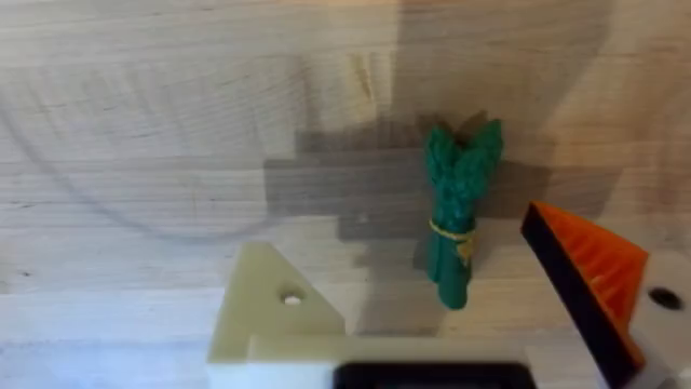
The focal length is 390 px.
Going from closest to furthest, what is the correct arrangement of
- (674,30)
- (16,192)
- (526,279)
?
1. (674,30)
2. (16,192)
3. (526,279)

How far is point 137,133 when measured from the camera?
0.19 meters

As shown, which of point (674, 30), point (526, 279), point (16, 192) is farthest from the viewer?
point (526, 279)

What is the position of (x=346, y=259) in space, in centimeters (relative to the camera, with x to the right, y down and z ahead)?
(0.2, 3.6, 23.3)

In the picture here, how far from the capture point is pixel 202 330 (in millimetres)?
268

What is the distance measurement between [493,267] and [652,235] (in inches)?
3.49

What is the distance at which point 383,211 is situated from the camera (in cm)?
21.3

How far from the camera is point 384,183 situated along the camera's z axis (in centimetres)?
20.3

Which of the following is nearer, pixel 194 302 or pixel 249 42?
pixel 249 42

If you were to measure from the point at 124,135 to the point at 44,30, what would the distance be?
0.05 m

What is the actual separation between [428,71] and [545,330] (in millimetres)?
202

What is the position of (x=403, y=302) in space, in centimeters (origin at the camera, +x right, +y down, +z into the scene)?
(3.9, 6.7, 25.3)

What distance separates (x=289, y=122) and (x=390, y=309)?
142 mm

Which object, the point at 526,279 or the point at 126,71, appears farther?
the point at 526,279

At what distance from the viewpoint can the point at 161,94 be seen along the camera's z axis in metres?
0.18

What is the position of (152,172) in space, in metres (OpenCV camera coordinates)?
(-0.096, -0.013, 0.199)

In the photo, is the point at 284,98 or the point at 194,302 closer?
the point at 284,98

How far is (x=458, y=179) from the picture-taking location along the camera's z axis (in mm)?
191

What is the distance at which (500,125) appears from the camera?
0.598 ft

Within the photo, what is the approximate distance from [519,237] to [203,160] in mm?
177

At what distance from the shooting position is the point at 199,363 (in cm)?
28.9

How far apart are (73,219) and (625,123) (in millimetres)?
287

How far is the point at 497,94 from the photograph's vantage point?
178mm
